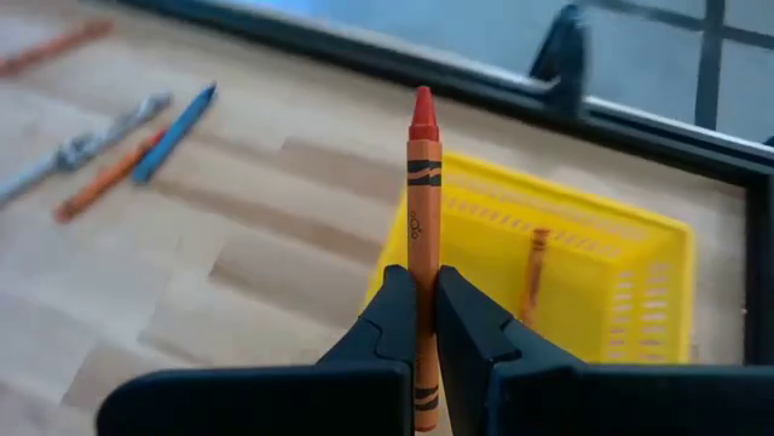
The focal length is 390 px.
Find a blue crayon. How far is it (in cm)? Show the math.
Pixel: (143, 171)
Endpoints: (134, 182), (214, 89)
Span in pixels = sqrt((214 - 134)^2 + (182 - 89)^2) = 123 px
Physical span: about 8.9 cm
Depth = focal length * physical span / span in pixels = 390 * 8.9 / 123 = 28.2 cm
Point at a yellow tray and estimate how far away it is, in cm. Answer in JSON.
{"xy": [613, 313], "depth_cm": 23.7}
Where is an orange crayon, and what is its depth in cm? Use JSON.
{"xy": [423, 149], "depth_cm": 9.5}
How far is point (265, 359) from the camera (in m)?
0.233
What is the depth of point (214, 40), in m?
0.322
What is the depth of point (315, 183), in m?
0.276
